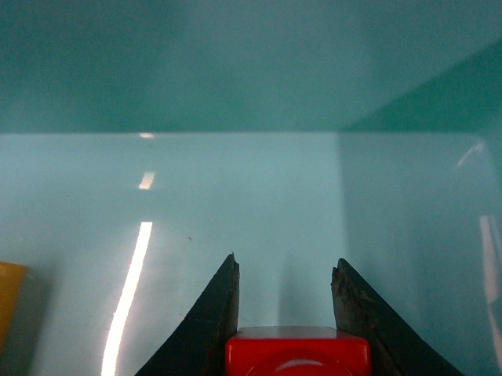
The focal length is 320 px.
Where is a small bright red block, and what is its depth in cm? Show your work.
Location: (260, 350)
Edges: (226, 351), (369, 351)
Size in pixels = 369 - 226 = 143 px
Physical size ≈ 3.1 cm
Depth = focal length · physical size / size in pixels = 320 · 3.1 / 143 = 6.9 cm
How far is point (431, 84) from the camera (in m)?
0.128
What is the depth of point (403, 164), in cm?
15.6
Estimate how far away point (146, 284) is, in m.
0.142
